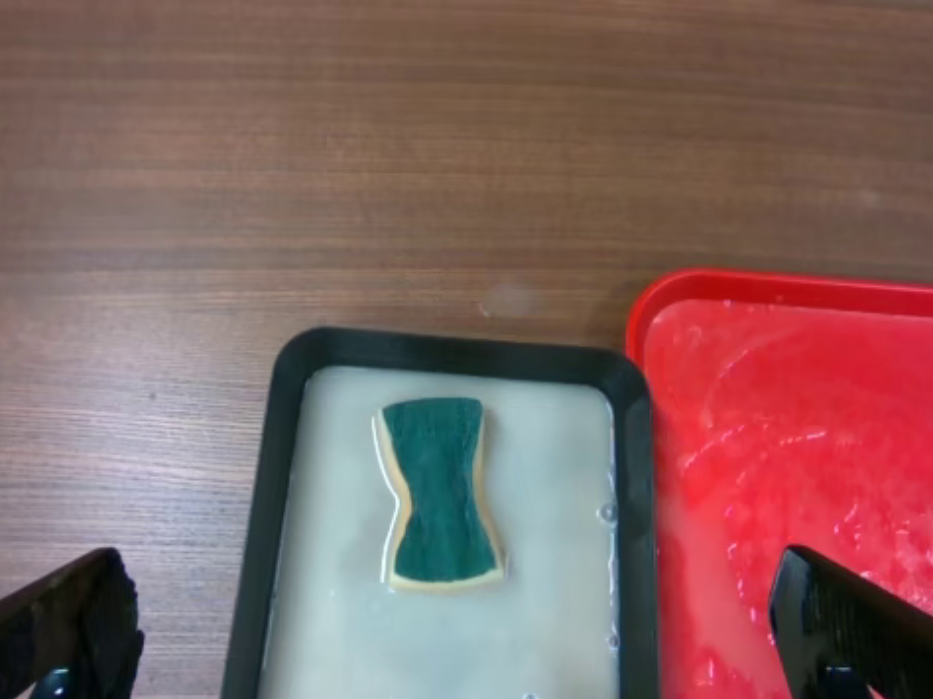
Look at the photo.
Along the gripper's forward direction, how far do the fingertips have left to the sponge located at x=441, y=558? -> About 15.4 cm, forward only.
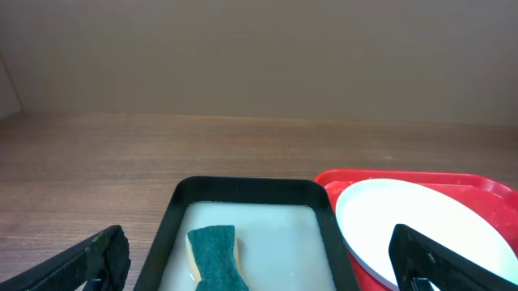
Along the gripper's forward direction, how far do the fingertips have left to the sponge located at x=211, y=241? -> About 12.4 cm, forward only.
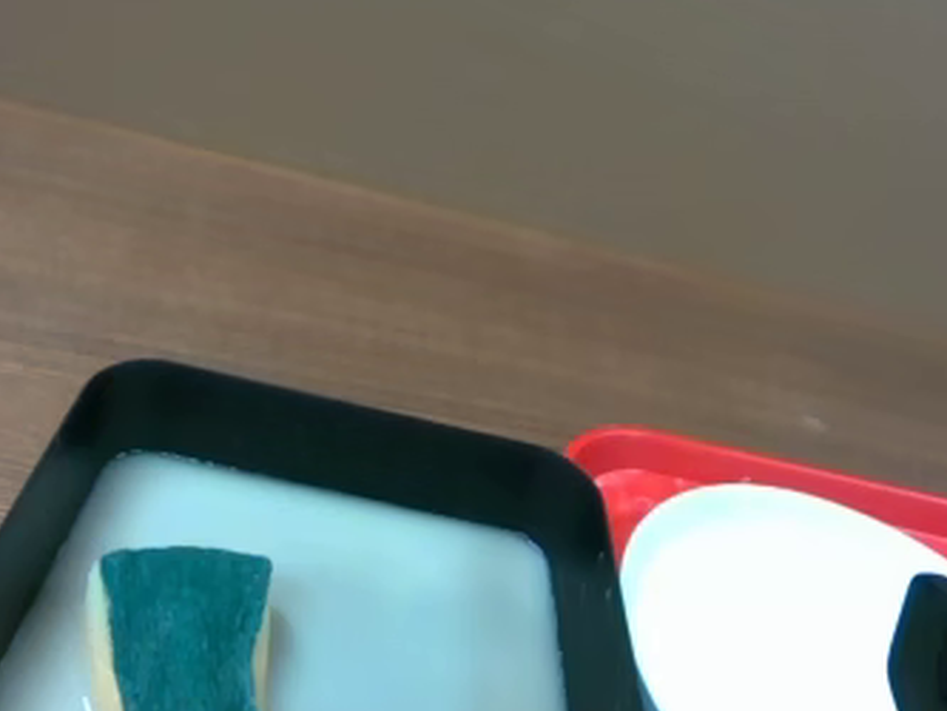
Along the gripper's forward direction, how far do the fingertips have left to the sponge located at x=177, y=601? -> About 12.4 cm, forward only.
